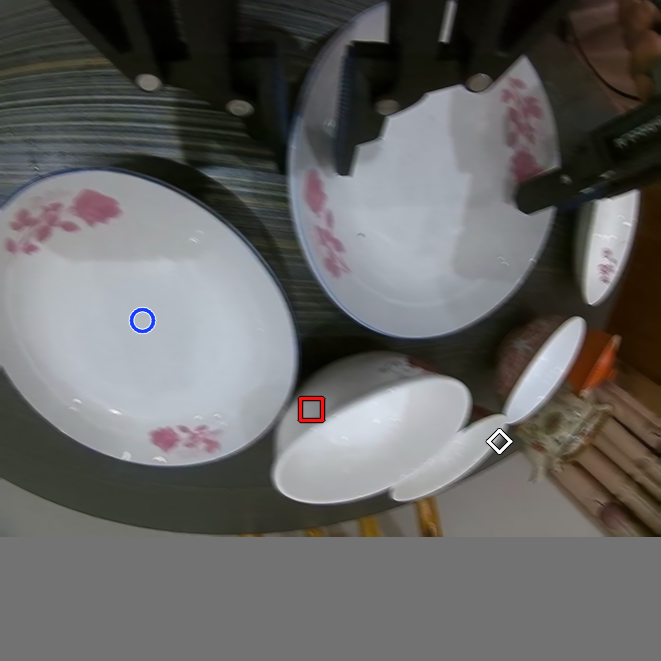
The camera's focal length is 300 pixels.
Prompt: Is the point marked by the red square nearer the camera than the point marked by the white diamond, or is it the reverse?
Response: the point marked by the red square

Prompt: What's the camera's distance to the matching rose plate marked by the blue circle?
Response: 12.9 cm

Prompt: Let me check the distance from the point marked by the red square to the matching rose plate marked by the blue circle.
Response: 9.2 cm

